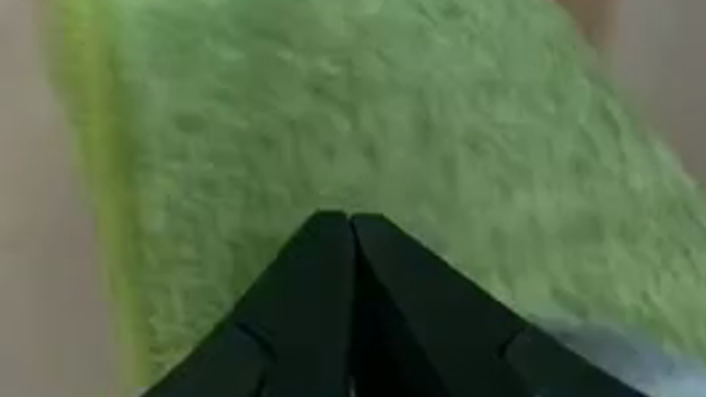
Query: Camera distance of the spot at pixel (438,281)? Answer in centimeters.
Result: 8.5
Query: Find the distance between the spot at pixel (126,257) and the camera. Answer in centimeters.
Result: 15.1
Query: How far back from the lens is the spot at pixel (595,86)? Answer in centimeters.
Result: 17.2
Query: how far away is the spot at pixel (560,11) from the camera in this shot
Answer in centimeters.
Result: 18.0
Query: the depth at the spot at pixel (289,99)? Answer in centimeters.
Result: 16.8
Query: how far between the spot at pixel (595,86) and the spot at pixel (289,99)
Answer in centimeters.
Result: 6.0
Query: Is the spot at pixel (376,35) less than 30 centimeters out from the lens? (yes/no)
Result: Yes.
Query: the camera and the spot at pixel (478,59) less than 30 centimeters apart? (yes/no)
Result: Yes.
